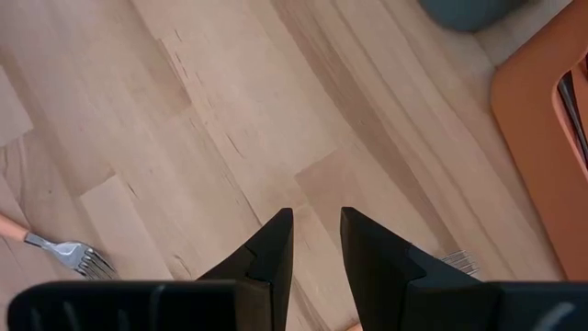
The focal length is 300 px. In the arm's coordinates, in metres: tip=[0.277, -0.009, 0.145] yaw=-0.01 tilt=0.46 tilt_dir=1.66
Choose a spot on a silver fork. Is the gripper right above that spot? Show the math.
Silver fork: pixel (78, 256)
Where the gripper would land: (312, 205)
Error right in the picture ≈ -0.209 m
Error up in the picture ≈ -0.047 m
Picture right, in the arm's axes = (cos(yaw), sin(yaw)) = (cos(-0.01), sin(-0.01)) = (1.000, -0.010)
Picture up, in the arm's axes = (-sin(yaw), cos(yaw)) = (0.010, 1.000)
Move = error right × picture right + error up × picture up = -0.209 × (1.000, -0.010) + (-0.047) × (0.010, 1.000) = (-0.209, -0.045) m
New position = tip + move = (0.277, -0.009) + (-0.209, -0.045) = (0.068, -0.054) m
Distance to move = √((-0.209)² + (-0.045)²) = 0.214 m
Lined up (within 0.02 m)? 0.214 ≥ 0.02, so no
